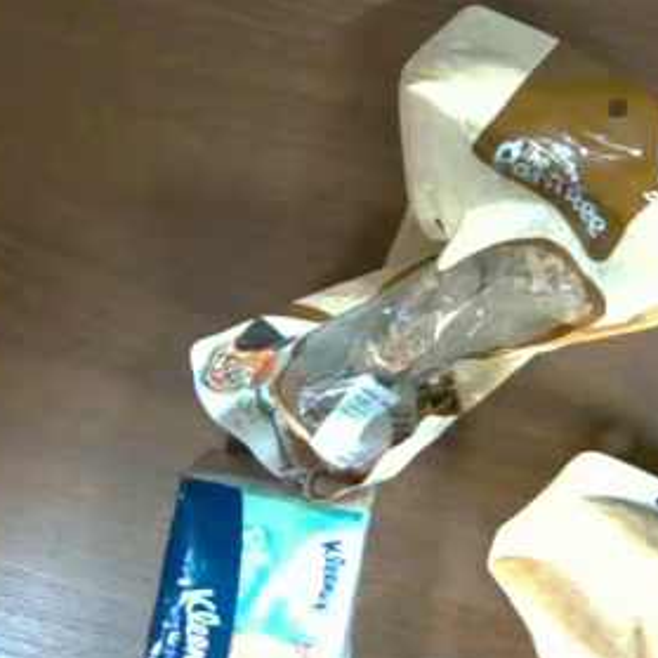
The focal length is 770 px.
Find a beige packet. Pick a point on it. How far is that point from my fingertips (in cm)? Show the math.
Where the fingertips would meet: pixel (337, 539), depth ≈ 9.5 cm
Beige packet: pixel (588, 229), depth ≈ 29.2 cm
Ahead = object depth - fingertip depth = 29.2 - 9.5 = 19.7 cm
Right of the fingertips ≈ 9.4 cm
Down from the fingertips ≈ -4.8 cm
Total distance = √(ahead² + right² + down²) = √(19.7² + 9.4² + (-4.8)²) = 22.3 cm
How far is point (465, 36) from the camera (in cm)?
30.7
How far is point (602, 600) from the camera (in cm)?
28.5
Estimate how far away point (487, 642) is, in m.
0.330
